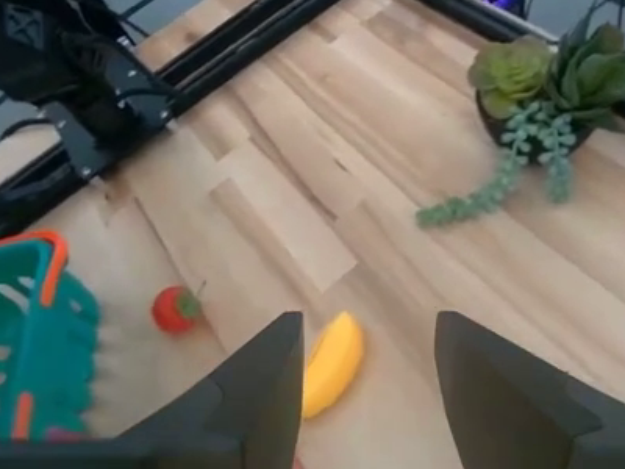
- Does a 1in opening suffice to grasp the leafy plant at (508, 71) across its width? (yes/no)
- no
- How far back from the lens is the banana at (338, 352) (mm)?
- 368mm
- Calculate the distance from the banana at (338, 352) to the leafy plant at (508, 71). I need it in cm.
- 25.0cm
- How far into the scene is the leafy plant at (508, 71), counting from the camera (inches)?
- 15.3in
